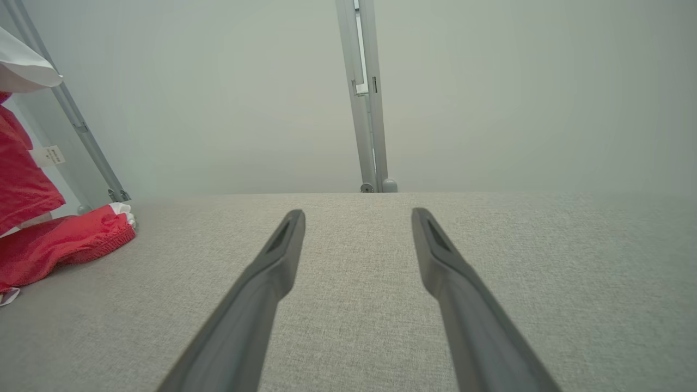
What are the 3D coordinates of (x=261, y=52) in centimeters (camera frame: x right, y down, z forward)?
(-20.8, -34.6, 64.1)

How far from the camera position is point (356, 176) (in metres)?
0.747

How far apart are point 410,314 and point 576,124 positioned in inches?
23.97

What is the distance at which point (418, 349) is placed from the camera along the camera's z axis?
0.187 meters

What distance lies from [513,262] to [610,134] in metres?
0.537

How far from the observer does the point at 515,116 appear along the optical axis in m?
0.578

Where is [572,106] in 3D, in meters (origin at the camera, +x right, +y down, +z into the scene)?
(0.469, -0.185, 0.538)

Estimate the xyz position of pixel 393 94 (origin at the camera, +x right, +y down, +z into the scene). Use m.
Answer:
(0.109, -0.236, 0.625)

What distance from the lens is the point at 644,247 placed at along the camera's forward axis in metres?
0.240

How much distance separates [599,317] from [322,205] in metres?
0.319

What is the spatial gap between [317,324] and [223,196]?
0.362 meters

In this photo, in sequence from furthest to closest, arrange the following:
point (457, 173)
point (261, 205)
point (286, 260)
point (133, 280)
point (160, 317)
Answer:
point (457, 173) > point (261, 205) > point (133, 280) > point (160, 317) > point (286, 260)

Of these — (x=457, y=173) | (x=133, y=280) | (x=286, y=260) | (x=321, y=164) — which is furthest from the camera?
(x=321, y=164)

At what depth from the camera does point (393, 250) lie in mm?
280

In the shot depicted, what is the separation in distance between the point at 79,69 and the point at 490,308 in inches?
48.65

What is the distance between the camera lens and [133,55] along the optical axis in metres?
0.732

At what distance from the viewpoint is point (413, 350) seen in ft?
0.612

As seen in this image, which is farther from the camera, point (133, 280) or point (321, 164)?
point (321, 164)

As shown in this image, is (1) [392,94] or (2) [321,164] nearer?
(1) [392,94]

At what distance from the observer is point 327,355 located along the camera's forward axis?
192 millimetres

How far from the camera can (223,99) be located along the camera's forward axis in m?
0.729

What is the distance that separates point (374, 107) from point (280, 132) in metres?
0.269

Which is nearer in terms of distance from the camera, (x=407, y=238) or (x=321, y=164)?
(x=407, y=238)
